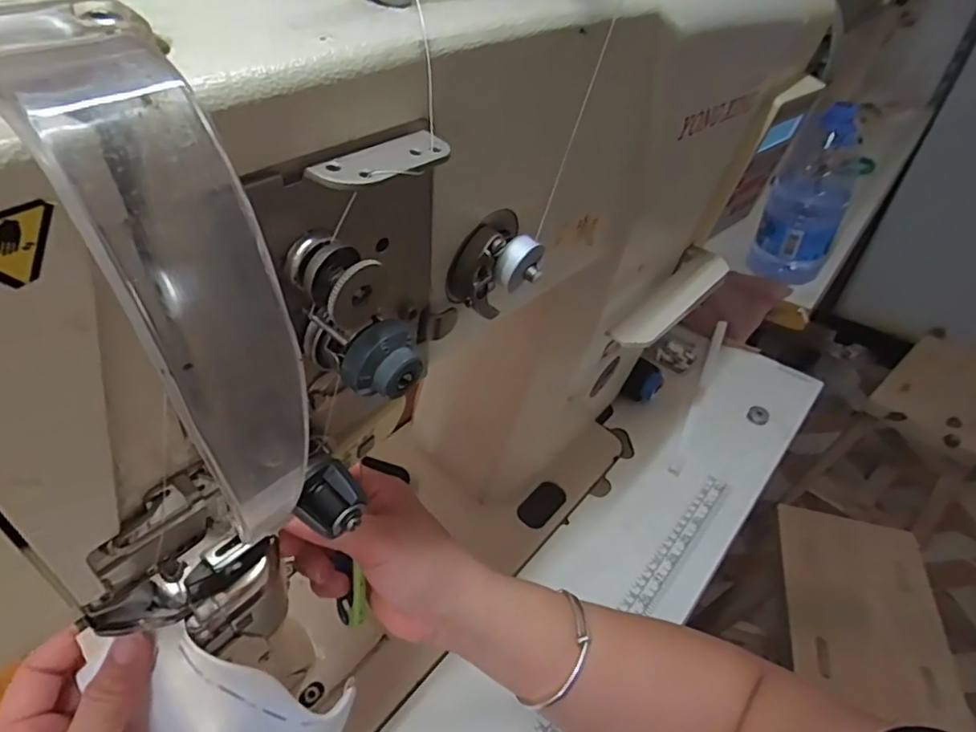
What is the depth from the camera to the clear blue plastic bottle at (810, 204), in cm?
86.2
